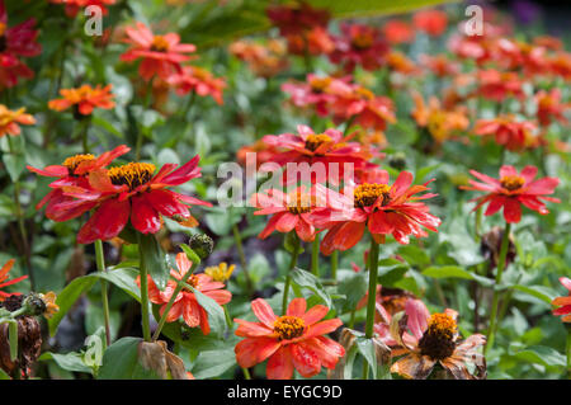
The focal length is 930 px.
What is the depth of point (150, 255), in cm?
42.5
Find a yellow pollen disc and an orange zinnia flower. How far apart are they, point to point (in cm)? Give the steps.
Yellow pollen disc: pixel (132, 174), depth ≈ 43.3 cm
Orange zinnia flower: pixel (288, 340), depth ≈ 43.2 cm
Offset in the image plane ≈ 10.6 cm
Depth offset = 43.3 − 43.2 = 0.1 cm
Distance = √(offset in the image plane² + depth offset²) = √(10.6² + 0.1²) = 10.6 cm
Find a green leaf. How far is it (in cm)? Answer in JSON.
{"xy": [86, 286], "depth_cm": 46.9}
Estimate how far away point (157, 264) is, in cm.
42.6
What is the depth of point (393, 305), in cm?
56.4
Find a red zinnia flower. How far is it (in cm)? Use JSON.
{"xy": [132, 199], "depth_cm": 42.7}
